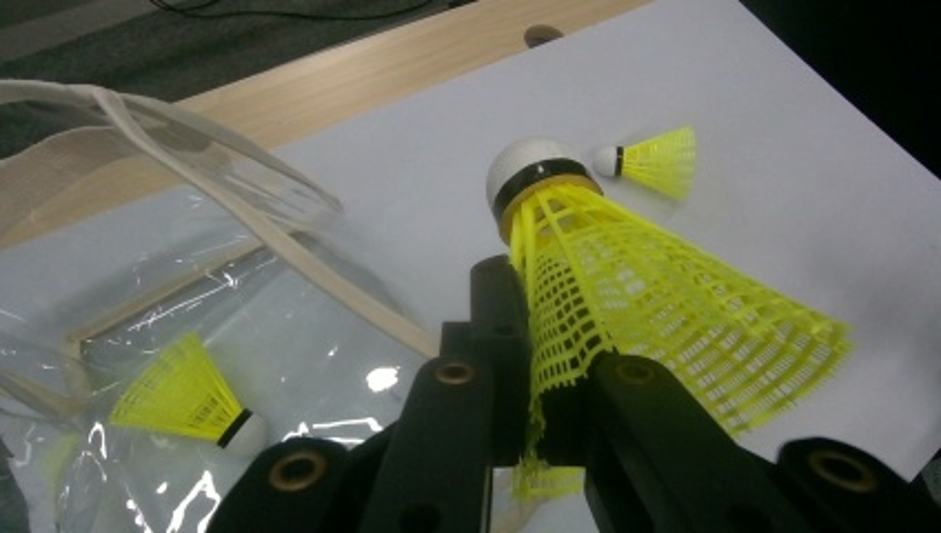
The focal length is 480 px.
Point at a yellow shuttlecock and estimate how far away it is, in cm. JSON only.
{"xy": [655, 161], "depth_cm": 41.3}
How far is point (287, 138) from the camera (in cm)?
42.9
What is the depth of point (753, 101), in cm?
51.2
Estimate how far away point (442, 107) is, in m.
0.444
